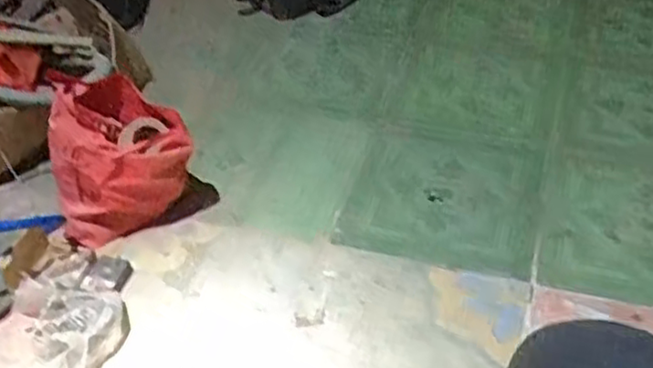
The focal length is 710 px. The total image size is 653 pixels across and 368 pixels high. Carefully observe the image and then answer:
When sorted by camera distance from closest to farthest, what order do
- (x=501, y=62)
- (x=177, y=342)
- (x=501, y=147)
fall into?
(x=177, y=342), (x=501, y=147), (x=501, y=62)

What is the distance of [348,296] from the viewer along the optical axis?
1279 mm

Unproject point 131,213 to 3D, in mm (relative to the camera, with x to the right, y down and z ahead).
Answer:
(-375, 56, 1364)

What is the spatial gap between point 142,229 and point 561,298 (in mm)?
797

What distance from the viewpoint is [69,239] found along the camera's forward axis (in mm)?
1392

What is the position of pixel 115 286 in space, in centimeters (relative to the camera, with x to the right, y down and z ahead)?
(-38.7, 18.8, 130.6)

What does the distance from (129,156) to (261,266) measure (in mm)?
317

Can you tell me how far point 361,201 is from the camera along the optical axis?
56.25 inches

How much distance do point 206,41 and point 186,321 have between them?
88.3 cm

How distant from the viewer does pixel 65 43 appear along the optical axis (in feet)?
5.182

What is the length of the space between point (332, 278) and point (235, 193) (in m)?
0.303

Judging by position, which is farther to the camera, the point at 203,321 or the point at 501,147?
the point at 501,147

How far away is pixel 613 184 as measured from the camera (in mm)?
1382

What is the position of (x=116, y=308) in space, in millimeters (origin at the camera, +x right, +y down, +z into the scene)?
(-371, 220, 1258)

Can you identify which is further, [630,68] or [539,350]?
[630,68]

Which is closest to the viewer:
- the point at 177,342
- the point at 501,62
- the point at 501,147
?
the point at 177,342

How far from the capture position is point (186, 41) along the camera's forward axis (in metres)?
1.900

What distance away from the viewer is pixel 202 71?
1.866 metres

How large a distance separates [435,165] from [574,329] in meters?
1.015

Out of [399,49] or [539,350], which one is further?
[399,49]

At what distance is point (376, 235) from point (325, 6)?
843 mm

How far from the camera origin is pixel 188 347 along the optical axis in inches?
48.62

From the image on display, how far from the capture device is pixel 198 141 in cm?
154.3
